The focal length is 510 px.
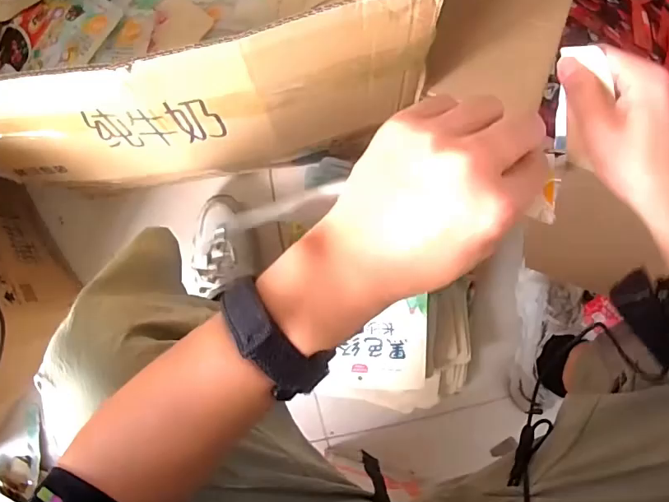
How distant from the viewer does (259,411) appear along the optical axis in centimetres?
24.7

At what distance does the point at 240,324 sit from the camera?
9.22 inches

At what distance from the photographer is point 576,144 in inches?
10.78

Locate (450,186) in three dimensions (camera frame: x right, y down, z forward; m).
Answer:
(0.050, -0.028, 0.214)

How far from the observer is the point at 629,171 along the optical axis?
242mm

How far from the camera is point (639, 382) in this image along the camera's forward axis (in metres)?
0.377

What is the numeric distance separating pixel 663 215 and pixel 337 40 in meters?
0.282

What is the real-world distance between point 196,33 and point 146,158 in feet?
0.556

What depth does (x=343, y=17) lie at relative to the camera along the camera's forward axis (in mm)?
358

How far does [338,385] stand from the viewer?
76.4 centimetres

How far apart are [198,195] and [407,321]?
40.4cm

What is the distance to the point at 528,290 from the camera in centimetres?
75.6

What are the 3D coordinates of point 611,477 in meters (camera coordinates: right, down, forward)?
(0.239, 0.205, 0.368)

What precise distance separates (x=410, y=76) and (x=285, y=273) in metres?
0.324

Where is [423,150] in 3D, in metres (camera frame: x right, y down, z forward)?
(0.039, -0.045, 0.222)

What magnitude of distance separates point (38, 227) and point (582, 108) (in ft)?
2.728

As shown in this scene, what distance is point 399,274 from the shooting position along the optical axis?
0.237 metres
